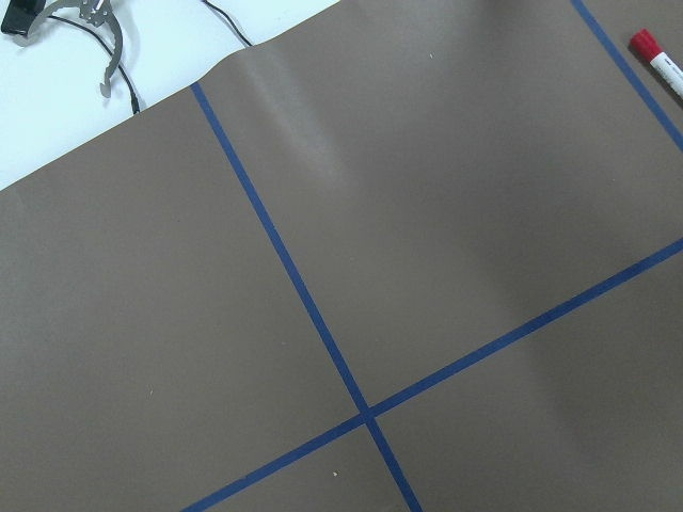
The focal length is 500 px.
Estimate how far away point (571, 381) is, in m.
0.463
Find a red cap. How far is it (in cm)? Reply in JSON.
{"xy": [644, 42], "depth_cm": 49.8}
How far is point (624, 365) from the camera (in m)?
0.461
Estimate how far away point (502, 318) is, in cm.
47.9
